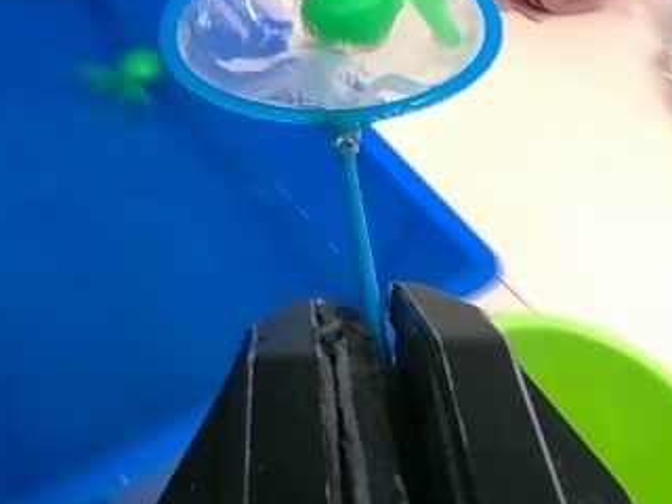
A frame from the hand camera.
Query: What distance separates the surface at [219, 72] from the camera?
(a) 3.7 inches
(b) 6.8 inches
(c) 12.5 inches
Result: b
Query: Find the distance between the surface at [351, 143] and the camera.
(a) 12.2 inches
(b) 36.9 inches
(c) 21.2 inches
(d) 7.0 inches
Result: d
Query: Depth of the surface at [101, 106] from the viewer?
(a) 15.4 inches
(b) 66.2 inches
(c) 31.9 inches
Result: a
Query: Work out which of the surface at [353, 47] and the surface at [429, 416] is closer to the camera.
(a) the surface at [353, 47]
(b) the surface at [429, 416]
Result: b
